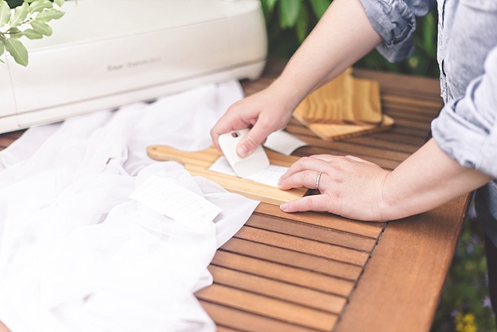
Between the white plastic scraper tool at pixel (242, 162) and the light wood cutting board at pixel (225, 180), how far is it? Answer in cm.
It comes to 4.3 centimeters.
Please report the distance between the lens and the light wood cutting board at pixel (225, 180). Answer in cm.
The camera is 137.5 centimeters from the light wood cutting board at pixel (225, 180).
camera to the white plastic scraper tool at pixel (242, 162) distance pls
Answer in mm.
Depth: 1398 millimeters.
